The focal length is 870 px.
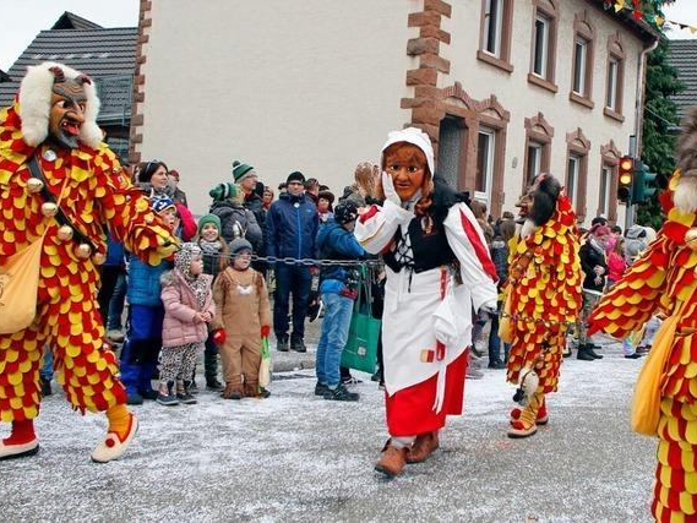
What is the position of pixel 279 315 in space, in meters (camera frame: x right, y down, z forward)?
(-0.74, 0.58, 9.39)

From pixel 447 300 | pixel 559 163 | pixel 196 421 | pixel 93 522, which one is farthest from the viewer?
pixel 559 163

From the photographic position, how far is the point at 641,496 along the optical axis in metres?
4.62

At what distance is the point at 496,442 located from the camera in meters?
5.71

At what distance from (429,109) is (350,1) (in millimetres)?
2476

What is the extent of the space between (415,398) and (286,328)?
4677 millimetres

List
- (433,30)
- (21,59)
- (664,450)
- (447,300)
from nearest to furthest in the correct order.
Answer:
(664,450) → (447,300) → (433,30) → (21,59)

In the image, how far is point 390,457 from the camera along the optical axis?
186 inches

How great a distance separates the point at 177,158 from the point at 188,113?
918mm

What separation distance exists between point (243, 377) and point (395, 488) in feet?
9.35

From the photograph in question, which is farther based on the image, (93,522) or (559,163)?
(559,163)

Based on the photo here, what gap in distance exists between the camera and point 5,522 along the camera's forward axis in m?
3.75

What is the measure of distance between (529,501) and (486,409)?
101 inches

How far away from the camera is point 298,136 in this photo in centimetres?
1565

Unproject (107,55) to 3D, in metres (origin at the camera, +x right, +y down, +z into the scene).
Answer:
(-7.62, -6.50, 27.41)

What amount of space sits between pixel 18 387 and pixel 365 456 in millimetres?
1990

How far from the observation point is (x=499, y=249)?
10108mm

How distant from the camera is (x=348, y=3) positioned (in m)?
15.0

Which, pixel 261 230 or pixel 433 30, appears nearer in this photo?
pixel 261 230

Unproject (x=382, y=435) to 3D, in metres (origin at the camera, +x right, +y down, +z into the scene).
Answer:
(0.23, 1.14, 5.74)

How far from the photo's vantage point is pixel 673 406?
10.3 feet

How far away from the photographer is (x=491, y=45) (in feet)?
55.1
